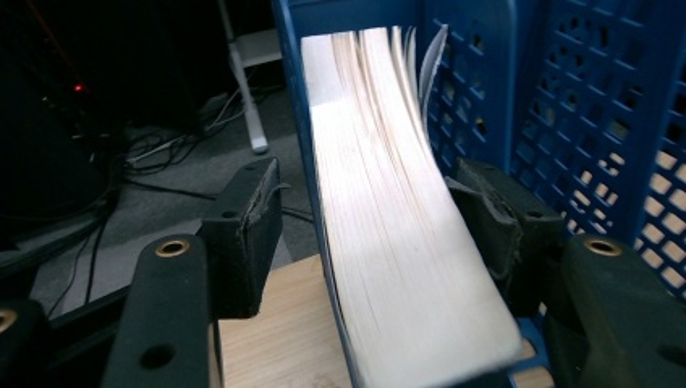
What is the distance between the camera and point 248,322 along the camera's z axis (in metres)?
0.332

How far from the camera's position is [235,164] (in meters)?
1.555

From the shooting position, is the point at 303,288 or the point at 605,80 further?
the point at 303,288

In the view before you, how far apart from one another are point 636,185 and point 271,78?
6.629 ft

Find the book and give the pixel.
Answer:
[389,235]

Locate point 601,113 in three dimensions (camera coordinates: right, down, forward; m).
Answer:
(0.146, -0.046, 0.197)

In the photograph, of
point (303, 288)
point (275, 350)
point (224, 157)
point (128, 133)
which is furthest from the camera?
point (128, 133)

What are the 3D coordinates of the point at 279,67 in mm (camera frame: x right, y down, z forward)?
(-366, -729, 2004)

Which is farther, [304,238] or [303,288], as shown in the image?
[304,238]

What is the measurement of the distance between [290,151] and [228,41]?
21.48 inches

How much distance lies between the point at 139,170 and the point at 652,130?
1.768 metres

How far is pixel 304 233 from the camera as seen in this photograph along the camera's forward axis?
1.235 metres

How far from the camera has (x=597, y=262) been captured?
0.218ft

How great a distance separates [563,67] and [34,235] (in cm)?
170.1

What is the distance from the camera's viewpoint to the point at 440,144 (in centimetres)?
21.1

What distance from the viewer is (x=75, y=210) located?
1.311m

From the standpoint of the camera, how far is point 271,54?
5.428ft

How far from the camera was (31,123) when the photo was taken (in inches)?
42.78
